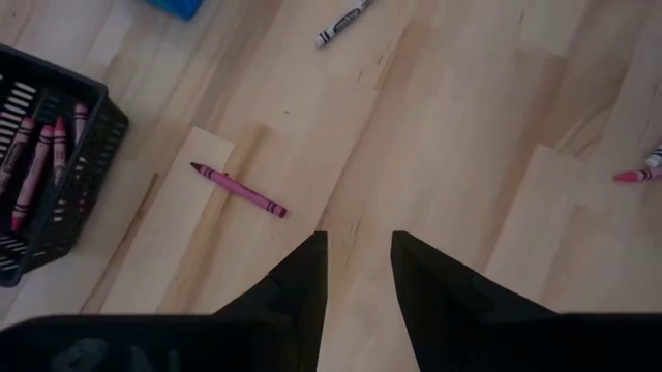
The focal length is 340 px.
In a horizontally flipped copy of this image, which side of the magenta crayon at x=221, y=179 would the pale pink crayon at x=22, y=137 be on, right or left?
right

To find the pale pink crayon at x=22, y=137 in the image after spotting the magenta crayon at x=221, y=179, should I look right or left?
left

